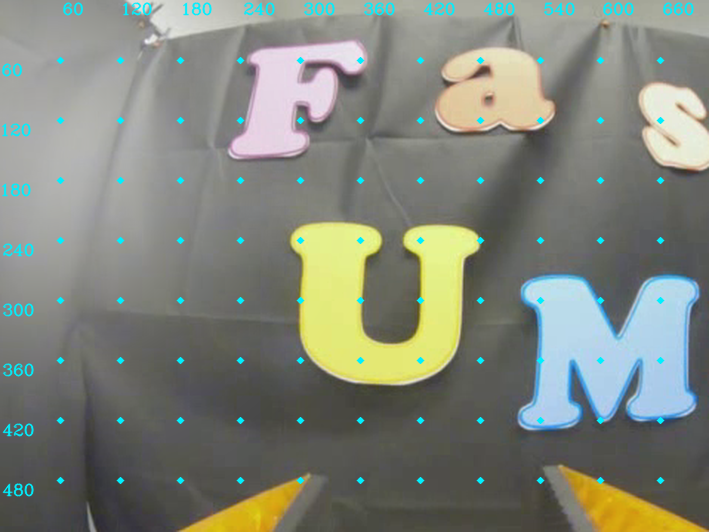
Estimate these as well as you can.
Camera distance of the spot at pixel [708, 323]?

71.0 centimeters

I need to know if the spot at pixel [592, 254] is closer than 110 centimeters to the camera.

yep

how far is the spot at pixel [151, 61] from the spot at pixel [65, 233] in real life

57.7 centimeters

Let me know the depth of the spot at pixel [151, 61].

110.6 centimeters

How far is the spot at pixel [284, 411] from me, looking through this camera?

86.8 centimeters

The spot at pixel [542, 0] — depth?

202.0 centimeters

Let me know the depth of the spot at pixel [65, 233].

92.7 centimeters

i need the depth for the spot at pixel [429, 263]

86.7 centimeters

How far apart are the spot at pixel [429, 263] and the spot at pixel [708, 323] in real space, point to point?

56.6 centimeters

